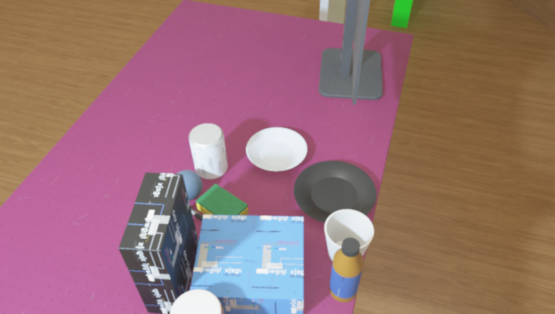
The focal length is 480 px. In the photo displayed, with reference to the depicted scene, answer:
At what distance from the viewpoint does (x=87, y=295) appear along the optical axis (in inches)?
35.45

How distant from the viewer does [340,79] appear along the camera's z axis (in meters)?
1.32

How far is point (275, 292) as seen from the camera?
0.83 meters

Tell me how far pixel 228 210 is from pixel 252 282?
195 mm

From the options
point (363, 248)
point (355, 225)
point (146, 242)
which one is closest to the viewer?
point (146, 242)

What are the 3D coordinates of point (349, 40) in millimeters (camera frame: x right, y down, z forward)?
(184, -299, 1244)

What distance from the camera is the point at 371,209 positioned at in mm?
1006

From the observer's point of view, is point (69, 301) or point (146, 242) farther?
point (69, 301)

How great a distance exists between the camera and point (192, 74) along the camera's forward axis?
4.462 feet

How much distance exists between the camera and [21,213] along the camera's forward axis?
1033 millimetres

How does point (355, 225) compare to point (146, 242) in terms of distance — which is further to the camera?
point (355, 225)

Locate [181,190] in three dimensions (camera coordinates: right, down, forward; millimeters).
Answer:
(-162, 57, 818)

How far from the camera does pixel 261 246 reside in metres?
0.89

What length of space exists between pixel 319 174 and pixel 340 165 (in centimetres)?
5.4

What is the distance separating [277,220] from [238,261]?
0.11 meters

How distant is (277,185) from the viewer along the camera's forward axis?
3.533 feet

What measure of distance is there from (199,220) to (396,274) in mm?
1048

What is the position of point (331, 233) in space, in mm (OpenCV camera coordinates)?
(105, 149, 938)

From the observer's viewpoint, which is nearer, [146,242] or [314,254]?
[146,242]

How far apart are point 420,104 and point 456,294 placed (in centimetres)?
105.0

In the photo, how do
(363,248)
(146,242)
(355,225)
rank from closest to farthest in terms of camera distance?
(146,242) → (363,248) → (355,225)

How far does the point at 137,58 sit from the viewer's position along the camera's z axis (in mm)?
1418

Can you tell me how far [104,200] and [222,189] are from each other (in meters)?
0.26
